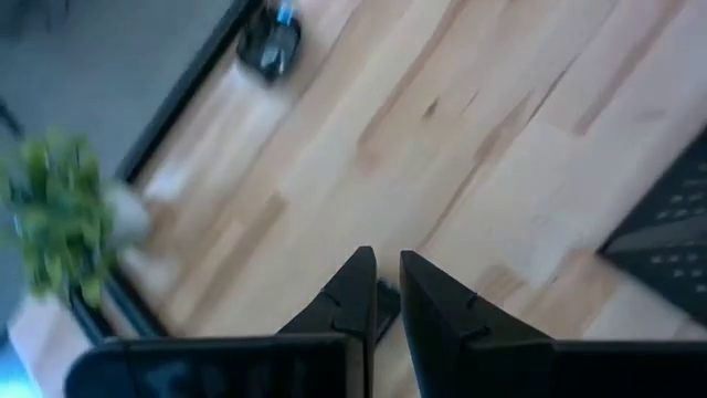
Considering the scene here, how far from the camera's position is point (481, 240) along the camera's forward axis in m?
0.318

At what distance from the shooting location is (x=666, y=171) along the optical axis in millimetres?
280

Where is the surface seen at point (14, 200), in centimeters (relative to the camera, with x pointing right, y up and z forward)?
(-32.4, 0.1, 33.5)

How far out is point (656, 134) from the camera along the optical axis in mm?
288

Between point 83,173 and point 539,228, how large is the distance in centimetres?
44.4

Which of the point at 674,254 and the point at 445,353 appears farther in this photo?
the point at 674,254

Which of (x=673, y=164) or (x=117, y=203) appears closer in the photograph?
(x=673, y=164)

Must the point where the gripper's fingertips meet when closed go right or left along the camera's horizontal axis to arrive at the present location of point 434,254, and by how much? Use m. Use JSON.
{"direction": "right", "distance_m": 0.062}

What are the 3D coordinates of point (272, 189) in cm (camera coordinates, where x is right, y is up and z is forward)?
(-9.4, 1.4, 40.0)

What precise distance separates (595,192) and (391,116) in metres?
0.196

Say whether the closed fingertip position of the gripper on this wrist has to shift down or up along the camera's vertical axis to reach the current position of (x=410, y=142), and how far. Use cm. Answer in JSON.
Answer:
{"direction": "up", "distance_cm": 7.9}

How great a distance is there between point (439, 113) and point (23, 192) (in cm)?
40.8

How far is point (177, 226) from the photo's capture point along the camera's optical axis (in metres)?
0.436

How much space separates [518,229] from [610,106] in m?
0.131

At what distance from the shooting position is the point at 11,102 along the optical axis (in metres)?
2.168

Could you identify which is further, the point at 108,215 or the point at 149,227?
the point at 149,227

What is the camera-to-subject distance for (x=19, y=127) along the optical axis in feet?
6.866

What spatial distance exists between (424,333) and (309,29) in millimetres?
425

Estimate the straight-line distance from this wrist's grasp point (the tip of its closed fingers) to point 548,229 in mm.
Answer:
245

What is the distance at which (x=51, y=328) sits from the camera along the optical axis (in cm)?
47.0

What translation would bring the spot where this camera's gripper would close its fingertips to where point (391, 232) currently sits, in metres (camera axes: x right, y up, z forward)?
(0.024, -0.010, 0.236)

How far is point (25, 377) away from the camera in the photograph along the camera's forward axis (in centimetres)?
46.8

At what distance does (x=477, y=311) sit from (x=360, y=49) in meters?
0.381

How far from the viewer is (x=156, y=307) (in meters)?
0.423

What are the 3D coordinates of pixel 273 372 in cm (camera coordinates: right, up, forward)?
(-0.8, -1.7, 3.6)

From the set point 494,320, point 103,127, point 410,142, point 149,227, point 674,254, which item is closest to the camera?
point 494,320

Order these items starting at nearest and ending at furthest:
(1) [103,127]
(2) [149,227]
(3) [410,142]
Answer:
(3) [410,142] < (2) [149,227] < (1) [103,127]
